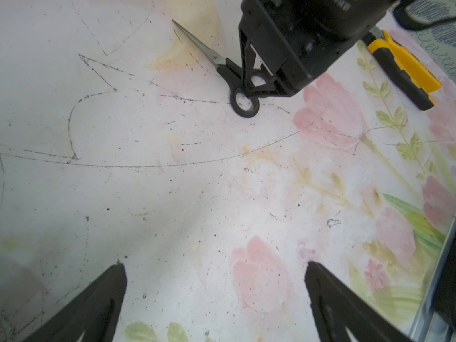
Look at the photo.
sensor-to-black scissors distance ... 21.8 centimeters.
